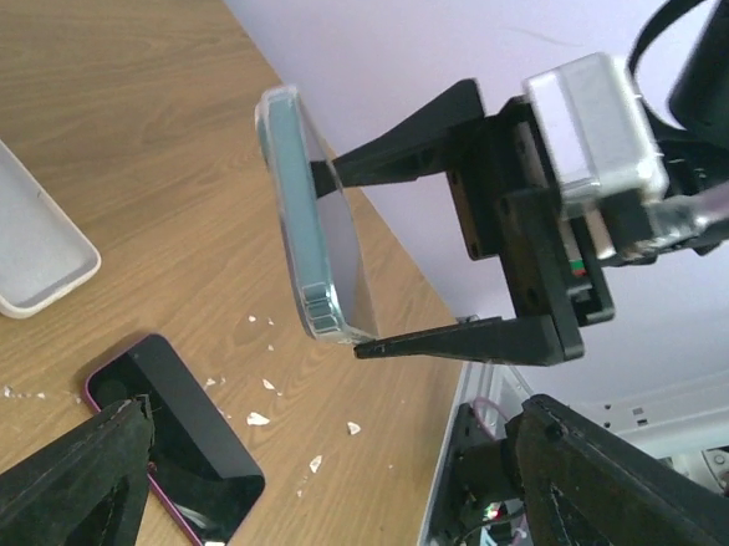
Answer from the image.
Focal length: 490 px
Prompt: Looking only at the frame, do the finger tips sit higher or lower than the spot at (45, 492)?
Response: higher

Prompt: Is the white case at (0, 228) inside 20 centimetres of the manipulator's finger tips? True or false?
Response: false

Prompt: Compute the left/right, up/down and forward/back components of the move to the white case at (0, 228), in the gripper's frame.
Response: left by 21.6 centimetres, down by 5.0 centimetres and forward by 22.2 centimetres

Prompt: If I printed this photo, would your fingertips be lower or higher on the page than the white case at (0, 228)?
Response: lower

